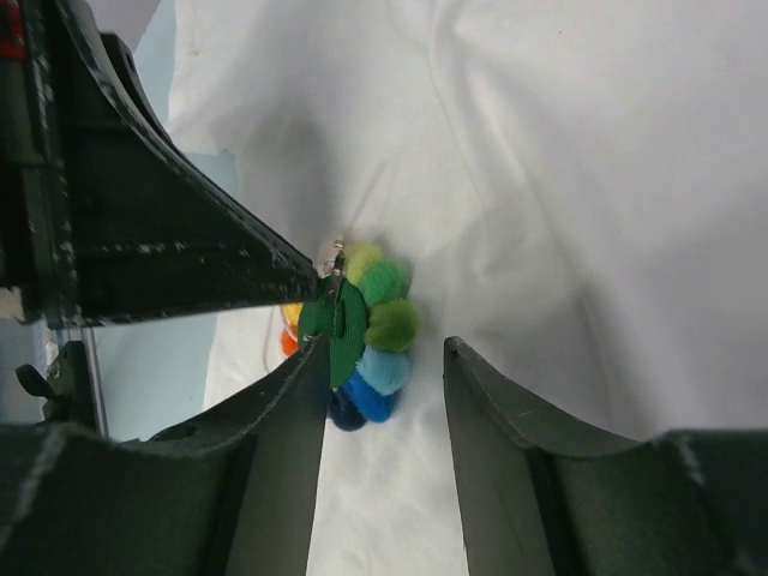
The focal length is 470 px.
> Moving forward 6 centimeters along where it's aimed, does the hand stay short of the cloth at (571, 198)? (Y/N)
N
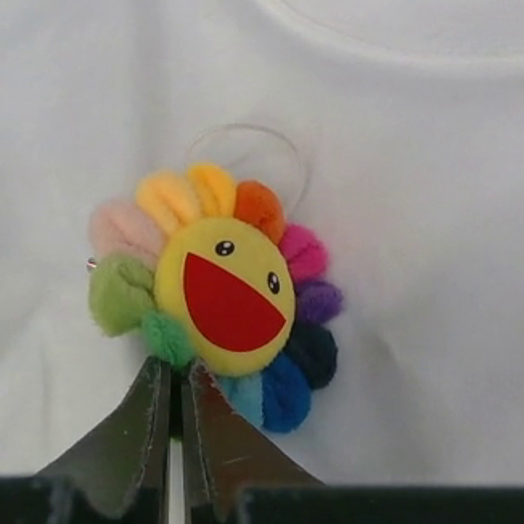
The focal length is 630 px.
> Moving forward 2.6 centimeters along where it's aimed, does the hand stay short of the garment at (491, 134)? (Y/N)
Y
